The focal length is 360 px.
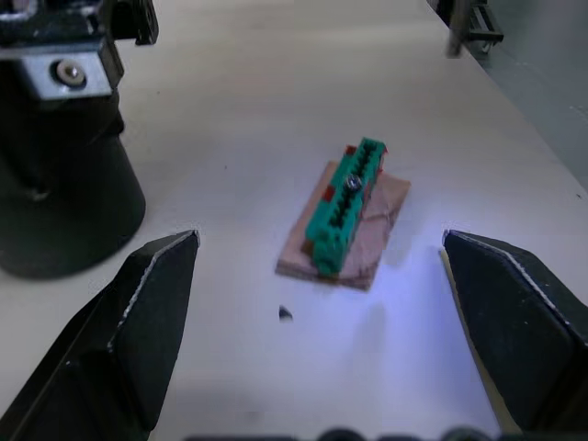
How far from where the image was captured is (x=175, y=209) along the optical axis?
0.128m

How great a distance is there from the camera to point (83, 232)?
0.100 meters

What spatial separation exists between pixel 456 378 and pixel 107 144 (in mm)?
107

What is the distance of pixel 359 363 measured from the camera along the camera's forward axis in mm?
90

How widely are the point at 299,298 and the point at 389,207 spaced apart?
0.043 metres

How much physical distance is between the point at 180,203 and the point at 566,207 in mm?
134

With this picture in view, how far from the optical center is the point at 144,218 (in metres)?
0.126

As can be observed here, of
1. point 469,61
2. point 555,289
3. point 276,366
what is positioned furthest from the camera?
point 469,61

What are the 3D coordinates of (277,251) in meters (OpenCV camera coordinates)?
(-0.005, 0.010, 0.116)

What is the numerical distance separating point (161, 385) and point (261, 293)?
3.9cm

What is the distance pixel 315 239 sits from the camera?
99mm

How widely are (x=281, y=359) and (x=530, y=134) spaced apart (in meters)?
0.137

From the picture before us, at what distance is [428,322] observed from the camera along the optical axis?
9.5cm

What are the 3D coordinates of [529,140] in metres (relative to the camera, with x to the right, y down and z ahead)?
(0.097, -0.032, 0.146)

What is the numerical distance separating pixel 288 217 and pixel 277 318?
3.8 cm

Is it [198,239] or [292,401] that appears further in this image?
[198,239]

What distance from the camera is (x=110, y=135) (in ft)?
0.310

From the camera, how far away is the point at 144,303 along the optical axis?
2.62 inches

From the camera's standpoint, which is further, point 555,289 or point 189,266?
point 189,266

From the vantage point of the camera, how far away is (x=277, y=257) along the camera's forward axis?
11.4 cm

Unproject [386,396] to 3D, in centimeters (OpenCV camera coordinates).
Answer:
(2.2, 4.2, 8.5)

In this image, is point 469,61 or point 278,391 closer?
point 278,391

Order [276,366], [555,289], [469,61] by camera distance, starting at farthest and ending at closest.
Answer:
[469,61]
[276,366]
[555,289]
